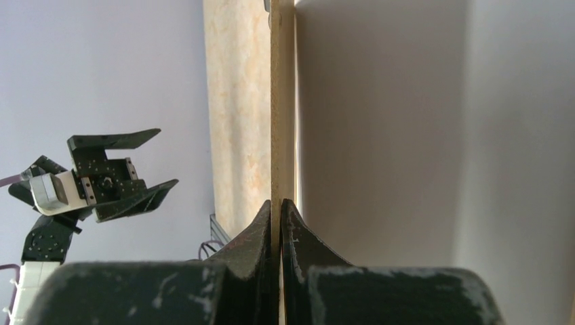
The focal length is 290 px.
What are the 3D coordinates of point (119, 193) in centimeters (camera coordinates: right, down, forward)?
(-26.8, 4.7, 46.4)

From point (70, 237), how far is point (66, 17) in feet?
1.826

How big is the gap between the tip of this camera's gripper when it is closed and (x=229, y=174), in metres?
0.594

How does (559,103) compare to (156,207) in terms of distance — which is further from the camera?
(156,207)

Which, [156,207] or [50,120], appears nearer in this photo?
[156,207]

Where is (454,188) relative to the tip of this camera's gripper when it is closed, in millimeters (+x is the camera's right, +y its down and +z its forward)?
(120, -4, 53)

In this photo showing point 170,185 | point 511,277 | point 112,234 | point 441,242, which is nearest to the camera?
point 511,277

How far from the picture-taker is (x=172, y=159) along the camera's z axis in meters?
0.879

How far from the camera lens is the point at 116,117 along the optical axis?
2.597ft

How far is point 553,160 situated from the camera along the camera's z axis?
158mm

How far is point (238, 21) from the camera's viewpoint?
0.567 m

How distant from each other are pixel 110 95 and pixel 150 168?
0.733ft

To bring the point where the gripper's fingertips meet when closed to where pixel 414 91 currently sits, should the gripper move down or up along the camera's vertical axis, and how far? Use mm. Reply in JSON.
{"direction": "up", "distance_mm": 73}

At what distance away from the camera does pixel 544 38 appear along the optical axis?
0.157 metres

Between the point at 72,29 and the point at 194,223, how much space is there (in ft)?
2.022

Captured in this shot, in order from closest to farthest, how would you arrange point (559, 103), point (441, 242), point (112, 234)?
point (559, 103) < point (441, 242) < point (112, 234)

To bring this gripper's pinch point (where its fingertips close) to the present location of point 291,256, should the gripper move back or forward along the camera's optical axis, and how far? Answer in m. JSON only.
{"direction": "back", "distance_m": 0.068}

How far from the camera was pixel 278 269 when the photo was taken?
0.356ft

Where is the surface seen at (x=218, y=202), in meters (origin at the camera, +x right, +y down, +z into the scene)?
(-0.202, 0.110, 0.860)

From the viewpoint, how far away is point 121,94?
0.786 m

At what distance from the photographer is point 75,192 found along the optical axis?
42.4 centimetres

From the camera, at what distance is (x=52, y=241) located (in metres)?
0.473

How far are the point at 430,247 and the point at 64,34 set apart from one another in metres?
0.900

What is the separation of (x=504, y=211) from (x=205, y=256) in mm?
937

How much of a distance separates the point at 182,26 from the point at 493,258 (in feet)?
2.941

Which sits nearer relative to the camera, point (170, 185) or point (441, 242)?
point (441, 242)

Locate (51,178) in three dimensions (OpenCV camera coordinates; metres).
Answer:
(-0.315, 0.019, 0.387)
